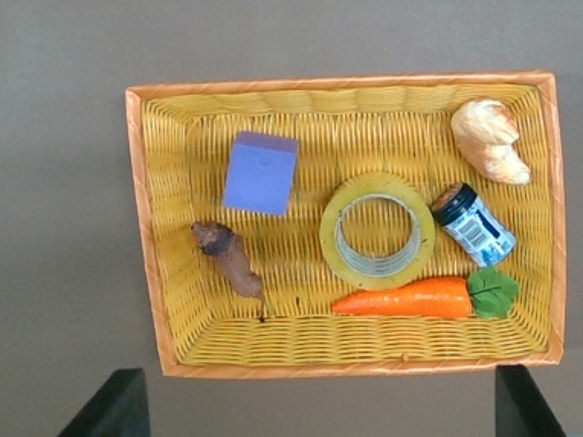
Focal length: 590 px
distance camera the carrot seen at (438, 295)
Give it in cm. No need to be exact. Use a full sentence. The carrot seen at (438, 295) has a depth from the camera of 59 cm.
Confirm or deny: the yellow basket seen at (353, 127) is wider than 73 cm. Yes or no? no
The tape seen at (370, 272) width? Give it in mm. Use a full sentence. The tape seen at (370, 272) has a width of 110 mm.
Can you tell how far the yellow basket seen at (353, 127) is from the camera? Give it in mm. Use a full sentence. From where the picture was taken, the yellow basket seen at (353, 127) is about 603 mm away.
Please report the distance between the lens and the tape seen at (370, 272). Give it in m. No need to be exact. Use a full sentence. The tape seen at (370, 272) appears at a camera distance of 0.59 m.
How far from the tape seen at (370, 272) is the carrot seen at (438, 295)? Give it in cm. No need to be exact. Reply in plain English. Straight-line distance, the carrot seen at (438, 295) to the tape seen at (370, 272): 7 cm.
